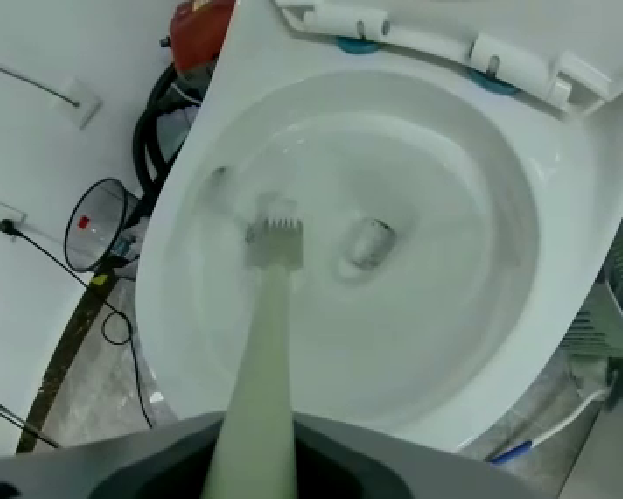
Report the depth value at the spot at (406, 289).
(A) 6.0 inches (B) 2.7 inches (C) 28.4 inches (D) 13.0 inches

D

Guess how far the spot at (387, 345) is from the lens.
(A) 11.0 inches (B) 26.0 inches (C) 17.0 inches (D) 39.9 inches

A

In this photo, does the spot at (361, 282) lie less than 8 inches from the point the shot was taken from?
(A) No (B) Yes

A

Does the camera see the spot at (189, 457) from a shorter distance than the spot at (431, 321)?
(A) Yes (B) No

A

